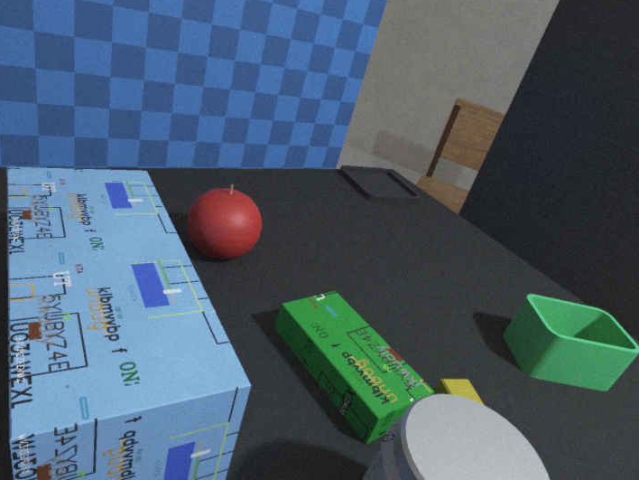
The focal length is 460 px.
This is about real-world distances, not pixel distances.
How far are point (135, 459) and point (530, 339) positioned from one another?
1.242 feet

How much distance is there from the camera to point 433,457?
22.6 cm

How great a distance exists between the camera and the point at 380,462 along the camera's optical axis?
0.797 feet

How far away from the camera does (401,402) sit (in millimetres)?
342

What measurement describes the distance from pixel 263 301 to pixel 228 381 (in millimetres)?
212

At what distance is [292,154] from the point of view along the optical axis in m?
0.962

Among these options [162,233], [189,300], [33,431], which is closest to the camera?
[33,431]

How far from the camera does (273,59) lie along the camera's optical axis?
2.702 ft

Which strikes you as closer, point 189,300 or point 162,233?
point 189,300

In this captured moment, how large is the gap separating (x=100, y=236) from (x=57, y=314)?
8.0cm

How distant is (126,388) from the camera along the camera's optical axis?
0.215 metres

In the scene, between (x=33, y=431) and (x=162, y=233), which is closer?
(x=33, y=431)

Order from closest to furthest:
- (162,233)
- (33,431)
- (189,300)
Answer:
(33,431) → (189,300) → (162,233)

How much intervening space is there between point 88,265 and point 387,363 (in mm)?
233

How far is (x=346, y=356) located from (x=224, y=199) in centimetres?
19.5

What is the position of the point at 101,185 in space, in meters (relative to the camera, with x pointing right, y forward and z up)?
(-0.174, 0.367, 0.043)

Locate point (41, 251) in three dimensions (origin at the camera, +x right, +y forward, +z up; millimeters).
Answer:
(-171, 280, -7)

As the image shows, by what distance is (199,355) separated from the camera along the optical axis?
244 millimetres

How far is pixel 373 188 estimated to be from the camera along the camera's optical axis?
2.521ft

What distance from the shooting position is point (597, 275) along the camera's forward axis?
2.884 ft

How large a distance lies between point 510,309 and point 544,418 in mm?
166

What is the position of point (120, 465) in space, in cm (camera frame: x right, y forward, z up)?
(-9.7, 22.3, -11.0)
